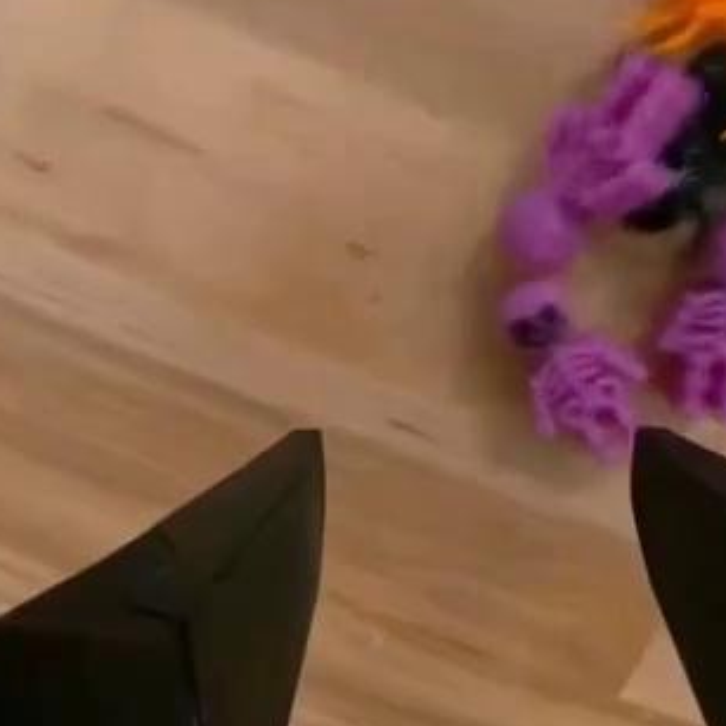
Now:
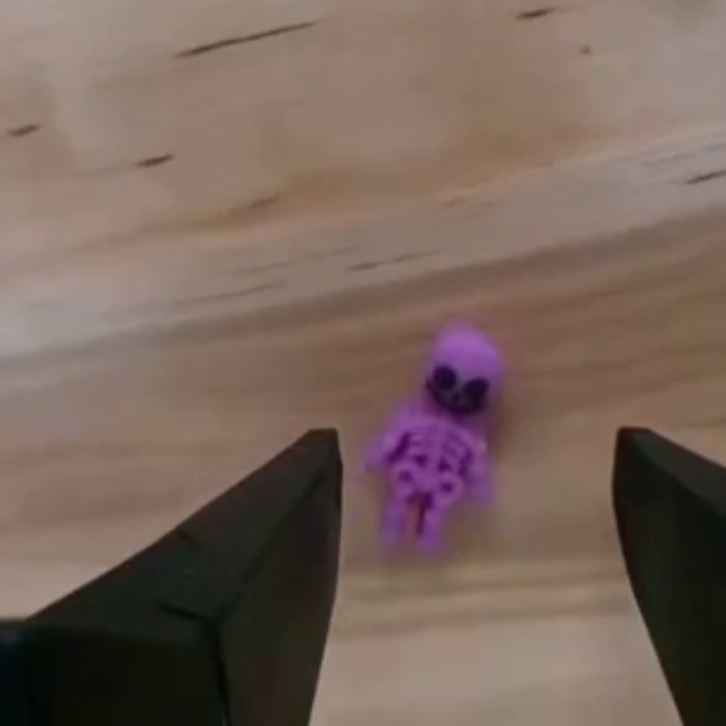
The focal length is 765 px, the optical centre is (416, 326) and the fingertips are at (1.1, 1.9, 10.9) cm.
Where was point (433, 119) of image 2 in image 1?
[257, 272]
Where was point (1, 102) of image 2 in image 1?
out of view
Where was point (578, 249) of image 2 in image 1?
[294, 418]
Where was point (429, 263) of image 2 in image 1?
[187, 362]
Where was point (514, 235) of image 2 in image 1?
[257, 381]
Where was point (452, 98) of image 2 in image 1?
[278, 267]
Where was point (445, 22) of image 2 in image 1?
[300, 215]
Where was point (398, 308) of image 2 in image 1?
[143, 376]
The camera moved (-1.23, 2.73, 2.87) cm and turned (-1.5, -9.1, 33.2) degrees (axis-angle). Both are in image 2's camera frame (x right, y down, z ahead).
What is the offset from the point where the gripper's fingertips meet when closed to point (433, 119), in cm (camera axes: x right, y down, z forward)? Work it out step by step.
Match in image 1: (257, 272)
Lens distortion: small
Corrected for the turn = (257, 272) rotated by (1.5, 9.1, -33.2) degrees = (365, 314)
Shift in y = 314 − 119 = 195 px
Pixels from centre = 314 − 326 = -12 px
Depth = (focal length × move down − pixels from centre × move ahead) / shift = (765 × 2.73 − (-12) × 2.87) / 195 = (2088.45 − (-34.44)) / 195 = 2122.89 / 195 = 10.9 cm
Right of the camera = (x − centre x) × depth / focal length = (433 − 416) × 10.9 / 765 = 0.2 cm
Down from the camera = (y − centre y) × depth / focal length = (119 − 326) × 10.9 / 765 = -2.9 cm
From the fingertips = (right, down, depth) − fingertips = (0.2, -2.9, 10.9) − (1.1, 1.9, 10.9) = (-0.9, -4.8, 0.0) cm
Would closing now pinch that exact spot? no
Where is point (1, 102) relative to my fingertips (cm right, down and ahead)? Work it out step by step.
Match in image 1: out of view, so can't triangulate
Depth ≈ 11.0 cm
Right of the camera = (x − centre x) × depth / focal length = (1 − 416) × 11.0 / 765 = -6.0 cm
Down from the camera = (y − centre y) × depth / focal length = (102 − 326) × 11.0 / 765 = -3.2 cm
From the fingertips = (right, down, depth) − fingertips = (-6.0, -3.2, 11.0) − (1.1, 1.9, 10.9) = (-7.1, -5.1, 0.1) cm
Would closing now pinch that exact spot? no
